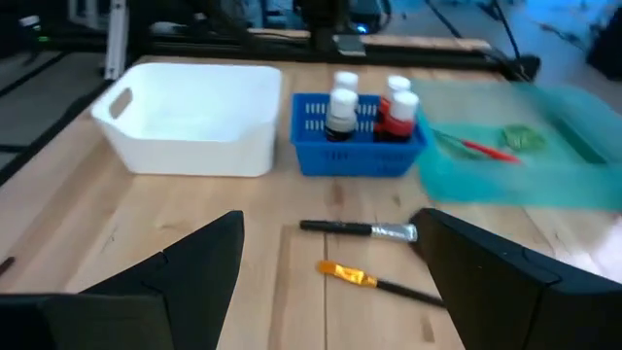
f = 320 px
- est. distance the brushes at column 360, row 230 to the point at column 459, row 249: 0.23 metres
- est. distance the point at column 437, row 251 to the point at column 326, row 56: 0.58 metres
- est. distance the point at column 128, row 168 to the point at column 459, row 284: 0.38 metres
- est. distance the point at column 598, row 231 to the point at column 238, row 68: 0.46 metres
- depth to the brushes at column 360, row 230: 0.32 metres
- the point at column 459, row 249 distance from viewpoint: 0.09 metres
